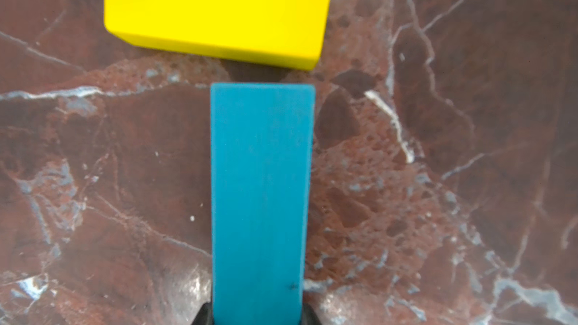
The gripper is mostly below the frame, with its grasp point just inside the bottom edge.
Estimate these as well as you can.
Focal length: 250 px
If I want the fingers aimed exactly at the short yellow bar located at x=218, y=4, how do I shift them without going forward (metres)?
0.010 m to the left; 0.095 m up
What's the approach distance from the fingertips to the short yellow bar located at x=218, y=4 (metres)?
0.013 m
